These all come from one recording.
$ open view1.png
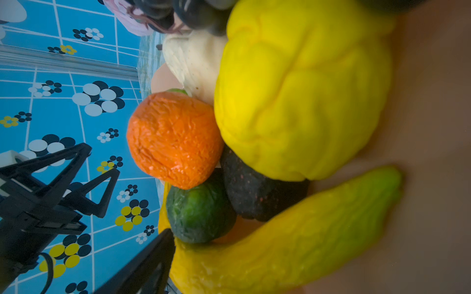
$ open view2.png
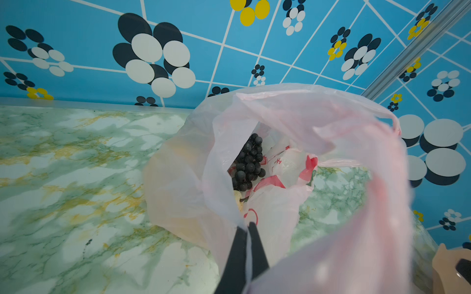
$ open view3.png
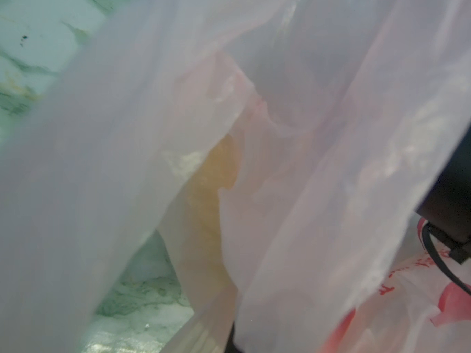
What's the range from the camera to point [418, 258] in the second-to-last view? approx. 41 centimetres
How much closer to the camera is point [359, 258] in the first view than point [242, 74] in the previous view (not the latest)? 38 centimetres
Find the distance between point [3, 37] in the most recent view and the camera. approx. 11 centimetres
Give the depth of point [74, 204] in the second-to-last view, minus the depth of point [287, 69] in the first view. 21 centimetres
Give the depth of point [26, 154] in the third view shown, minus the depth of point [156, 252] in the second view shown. -14 centimetres
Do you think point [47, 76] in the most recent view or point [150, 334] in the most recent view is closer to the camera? point [47, 76] in the most recent view
